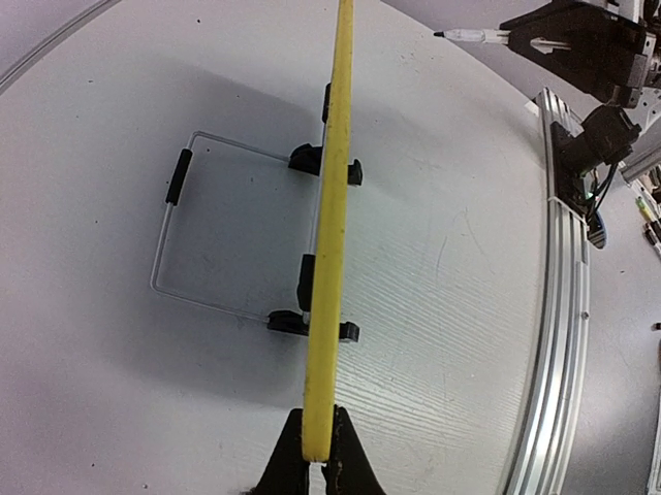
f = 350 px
Check: point 607,116 nearer than 6 in to camera?
nope
Is point 481,348 less than 6 in away from where the picture was taken?
nope
Which is further into the scene, point 470,332 or point 150,338? Tell me briefly.
Comparing how far point 470,332 and point 150,338 are from the camera, the farther is point 470,332.
